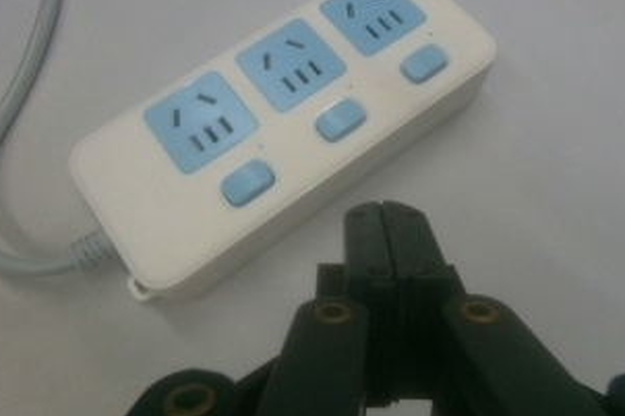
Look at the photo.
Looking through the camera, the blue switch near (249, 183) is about 16 cm away.
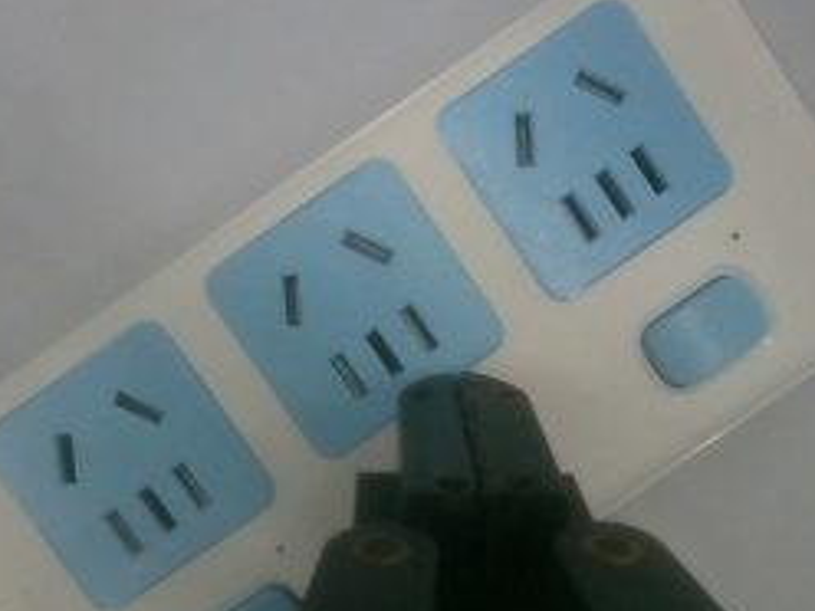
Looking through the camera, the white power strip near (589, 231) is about 11 cm away.
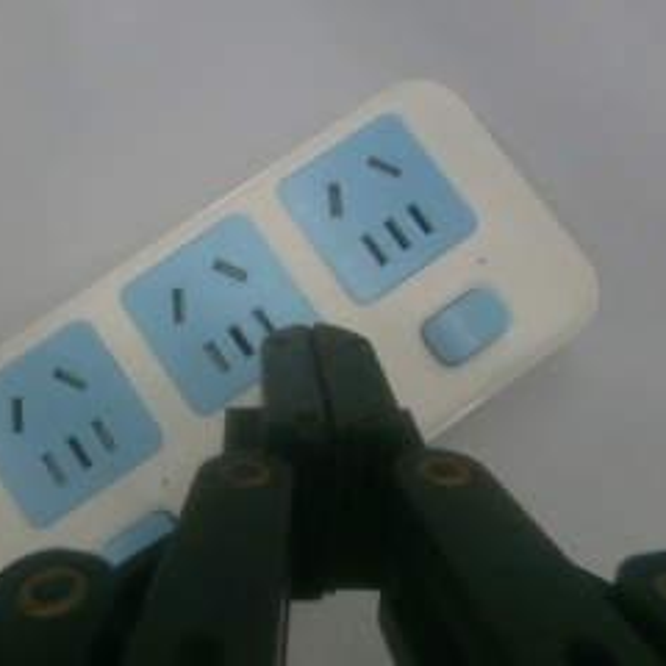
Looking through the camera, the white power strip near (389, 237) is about 13 cm away.
